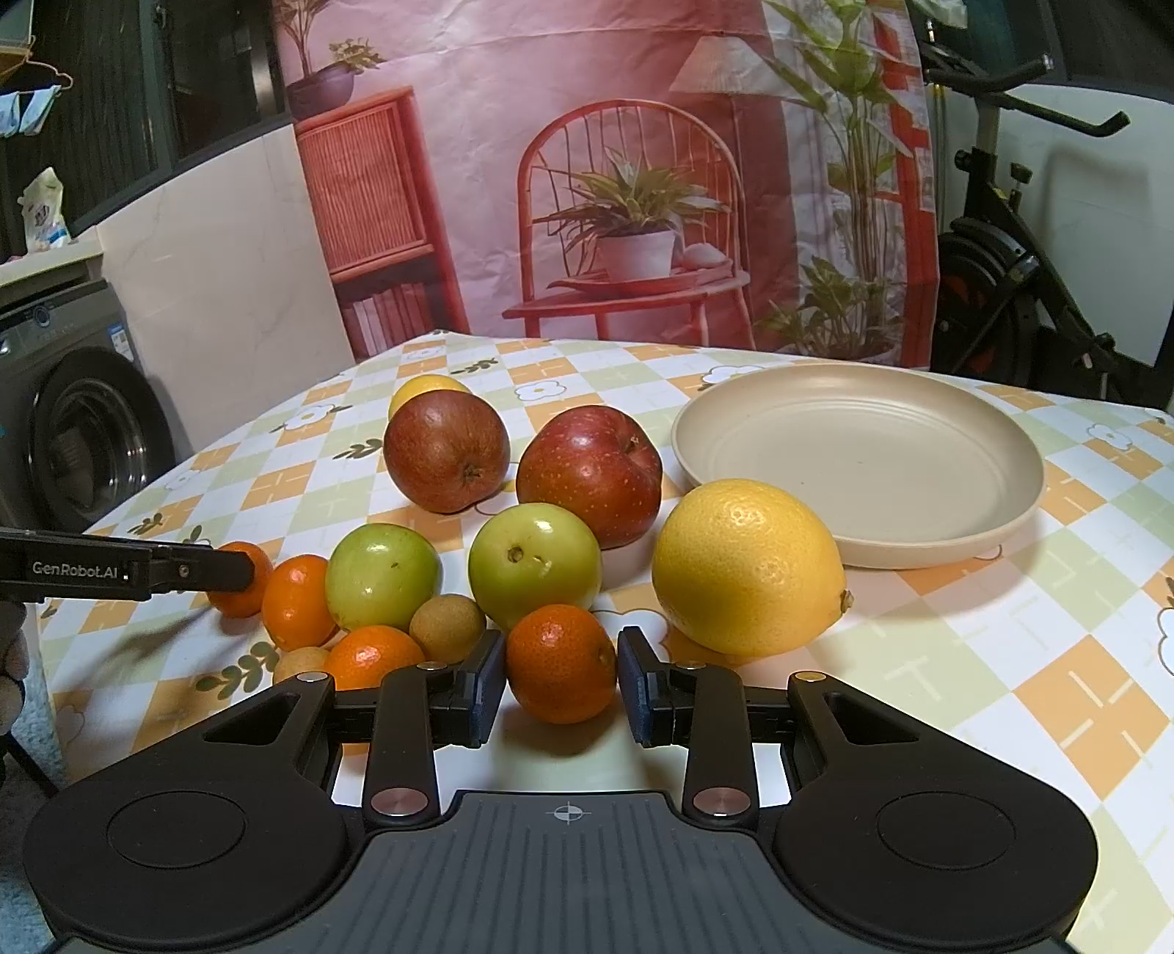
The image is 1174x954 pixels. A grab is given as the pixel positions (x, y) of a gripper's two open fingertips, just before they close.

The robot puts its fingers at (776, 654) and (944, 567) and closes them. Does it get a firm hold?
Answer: No

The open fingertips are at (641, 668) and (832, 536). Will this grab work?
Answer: Yes

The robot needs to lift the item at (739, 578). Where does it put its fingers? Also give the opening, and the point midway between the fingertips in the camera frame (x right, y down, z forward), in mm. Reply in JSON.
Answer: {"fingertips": [[642, 554], [877, 631]], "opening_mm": 86, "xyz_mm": [61, 25, 167]}

